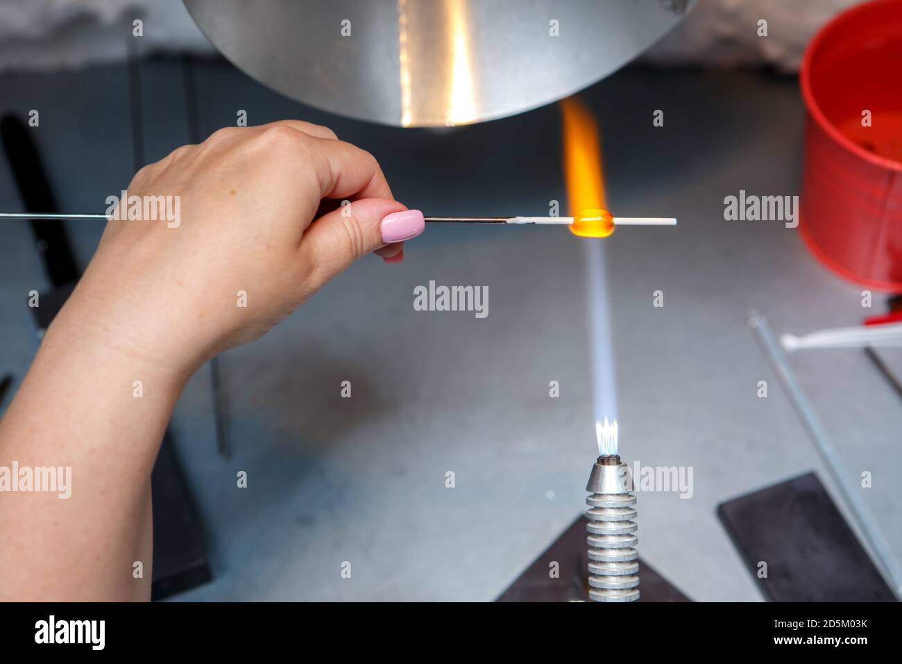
Query: Give an estimate of the distance between the thin metal rod at (550, 221) and the gas torch burner at (610, 524). Measure in centimetres.
Result: 12.8 centimetres.
Query: To grasp the gas torch burner, what opening width is needed in centimetres?
Result: 1.7 centimetres.
Query: I'm curious how wide the thin metal rod at (550, 221) is. Measure in centimetres.
Result: 0.3 centimetres.
Query: Estimate the camera's range to the thin metal rod at (550, 221). Measure in centimetres.
Result: 54.2 centimetres.
Query: At what distance from the camera does the gas torch burner appear in centimetres?
Result: 48.0 centimetres.
